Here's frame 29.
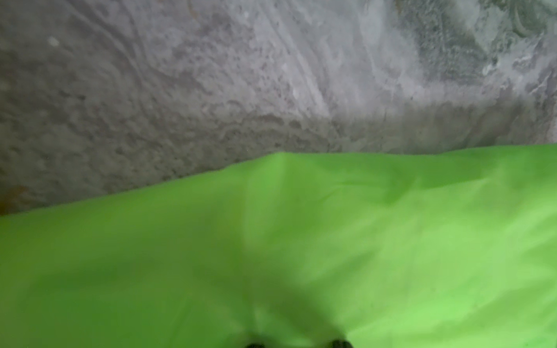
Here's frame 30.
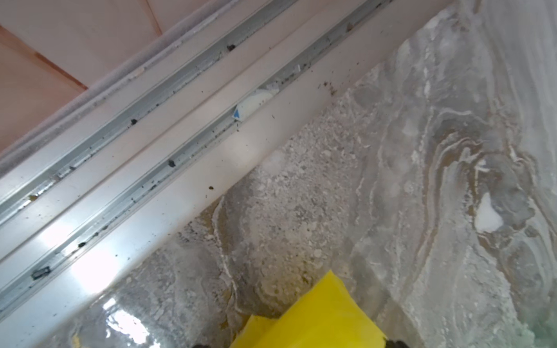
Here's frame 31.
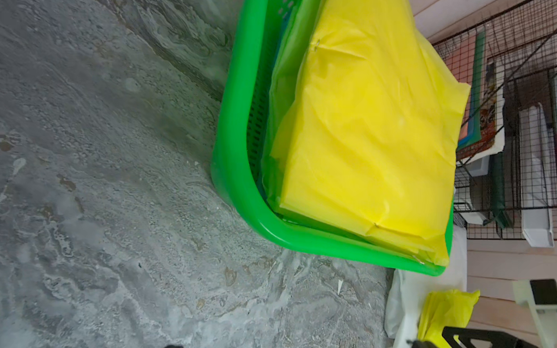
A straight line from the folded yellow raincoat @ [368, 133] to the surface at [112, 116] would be 206 millimetres long.
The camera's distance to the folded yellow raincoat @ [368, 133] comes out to 241 millimetres.
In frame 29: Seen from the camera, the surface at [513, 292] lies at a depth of 101 millimetres.
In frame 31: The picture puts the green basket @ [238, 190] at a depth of 151 millimetres.
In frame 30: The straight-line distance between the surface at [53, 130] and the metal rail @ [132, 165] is 51 millimetres.
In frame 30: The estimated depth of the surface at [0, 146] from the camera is 142 millimetres.
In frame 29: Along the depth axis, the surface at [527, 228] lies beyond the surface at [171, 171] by 27 millimetres.
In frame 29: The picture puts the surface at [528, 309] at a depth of 104 millimetres.
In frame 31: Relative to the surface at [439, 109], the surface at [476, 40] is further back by 184 millimetres.
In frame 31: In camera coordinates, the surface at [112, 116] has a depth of 207 millimetres.
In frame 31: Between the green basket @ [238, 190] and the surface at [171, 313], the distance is 128 millimetres.
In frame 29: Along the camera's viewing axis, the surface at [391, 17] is 97 millimetres out.
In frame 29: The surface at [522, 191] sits 104 millimetres from the camera.
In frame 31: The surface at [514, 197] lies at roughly 517 millimetres from the camera.
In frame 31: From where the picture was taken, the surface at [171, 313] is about 208 millimetres away.
